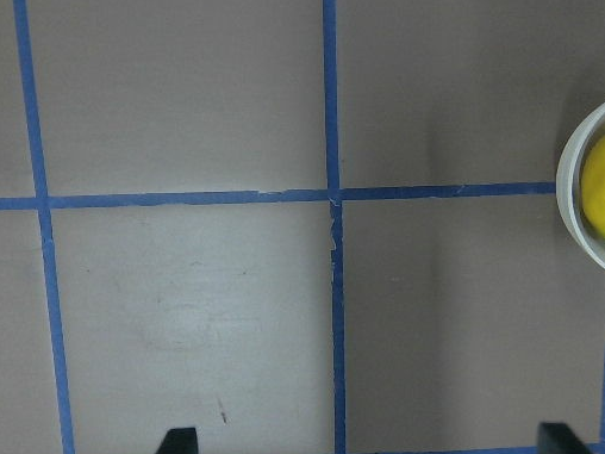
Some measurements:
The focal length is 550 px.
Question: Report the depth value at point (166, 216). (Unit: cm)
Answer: It's about 46.1 cm away.

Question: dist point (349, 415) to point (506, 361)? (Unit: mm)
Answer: Just about 147 mm.

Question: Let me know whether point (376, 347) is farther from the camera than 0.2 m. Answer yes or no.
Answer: yes

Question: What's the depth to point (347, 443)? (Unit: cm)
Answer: It's about 49.0 cm away.

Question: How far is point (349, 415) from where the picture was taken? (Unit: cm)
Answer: Close to 48.6 cm.

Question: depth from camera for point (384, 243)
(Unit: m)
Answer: It's roughly 0.463 m from the lens.

